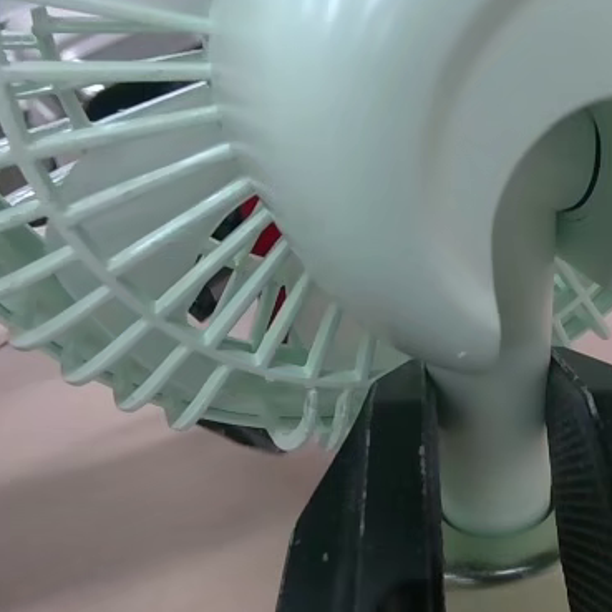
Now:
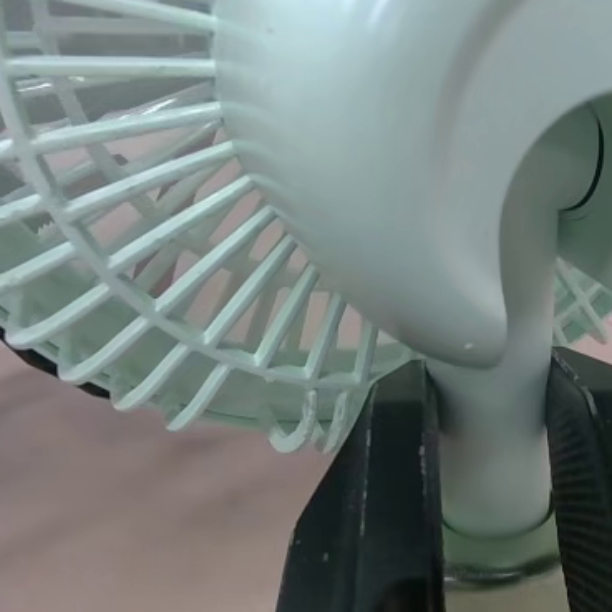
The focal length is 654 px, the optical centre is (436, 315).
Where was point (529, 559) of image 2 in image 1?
on the gripper
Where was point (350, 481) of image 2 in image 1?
on the gripper
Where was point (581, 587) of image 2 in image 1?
on the gripper
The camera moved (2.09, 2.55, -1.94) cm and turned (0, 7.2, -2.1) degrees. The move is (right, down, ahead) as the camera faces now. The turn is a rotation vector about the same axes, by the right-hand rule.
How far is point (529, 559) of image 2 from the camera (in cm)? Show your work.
In image 1: it moves with the camera, so can't triangulate
Estimated depth ≈ 10.2 cm
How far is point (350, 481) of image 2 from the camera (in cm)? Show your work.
In image 1: it moves with the camera, so can't triangulate
Estimated depth ≈ 6.9 cm
